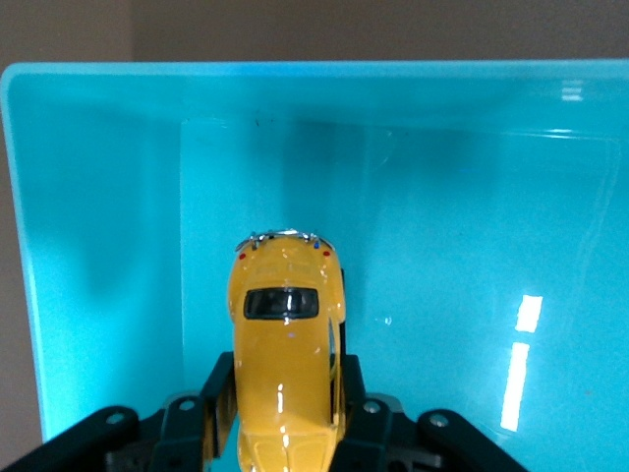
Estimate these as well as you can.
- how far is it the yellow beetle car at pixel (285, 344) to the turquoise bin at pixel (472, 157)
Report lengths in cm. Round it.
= 13
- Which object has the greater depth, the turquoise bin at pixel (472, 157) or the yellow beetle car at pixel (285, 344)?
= turquoise bin
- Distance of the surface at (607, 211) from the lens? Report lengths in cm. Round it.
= 17
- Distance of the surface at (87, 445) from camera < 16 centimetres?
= Yep
